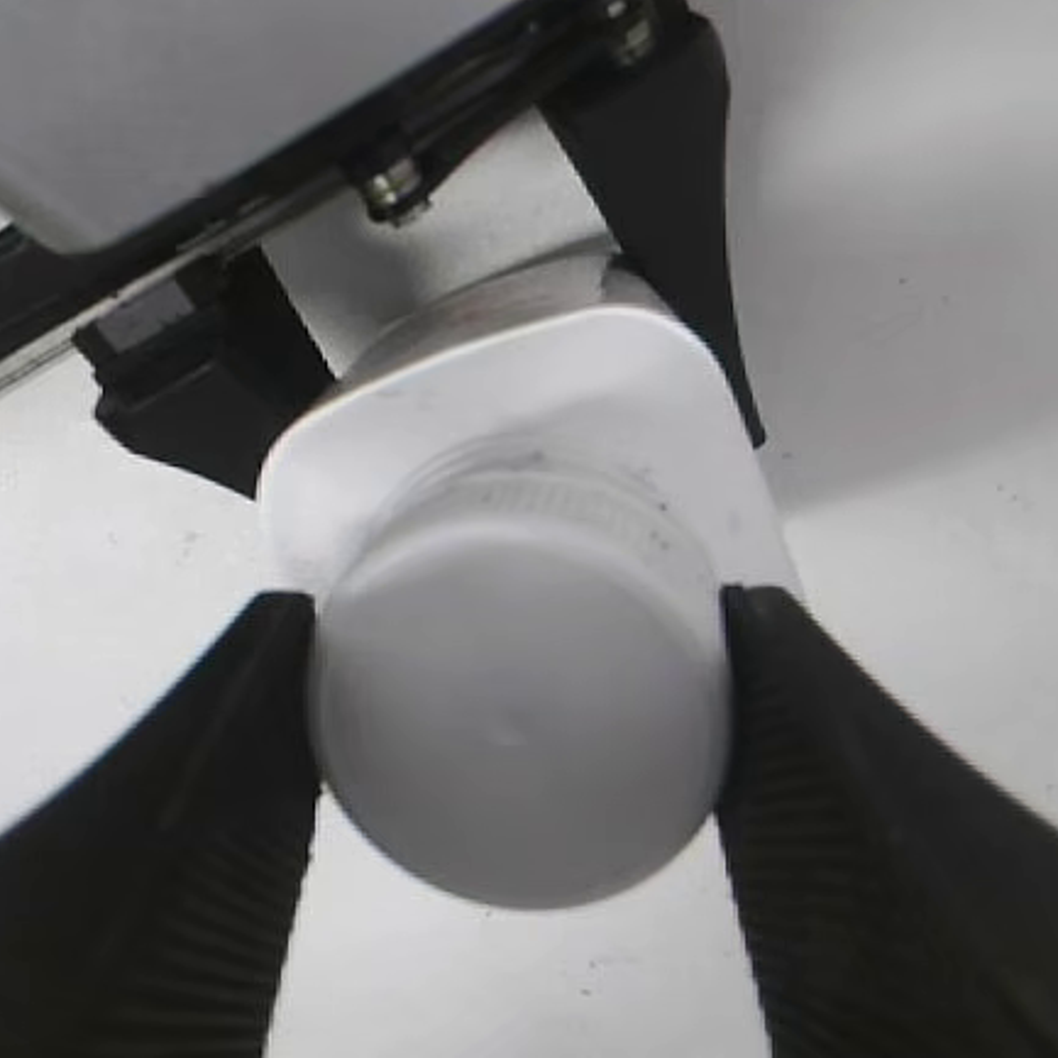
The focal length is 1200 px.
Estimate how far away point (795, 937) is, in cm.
9.4
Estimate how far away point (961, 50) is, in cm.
21.5
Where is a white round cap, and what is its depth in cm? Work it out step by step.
Position in the image: (519, 678)
Edges: (520, 467), (520, 905)
Size in the image = 905 - 467 = 438 px
Real size: about 3.9 cm
Distance from the camera = focal length * real size / size in the image = 1200 * 3.9 / 438 = 10.7 cm
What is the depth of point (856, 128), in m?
0.219
